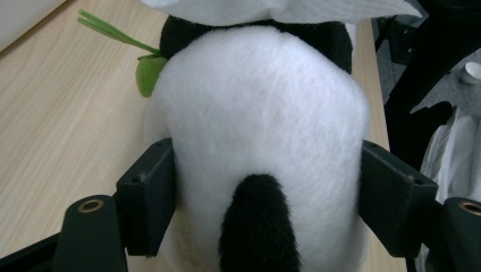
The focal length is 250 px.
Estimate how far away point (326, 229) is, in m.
0.072
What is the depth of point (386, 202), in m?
0.069
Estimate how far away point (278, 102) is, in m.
0.073
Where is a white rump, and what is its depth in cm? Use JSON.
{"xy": [261, 113], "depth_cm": 7.3}
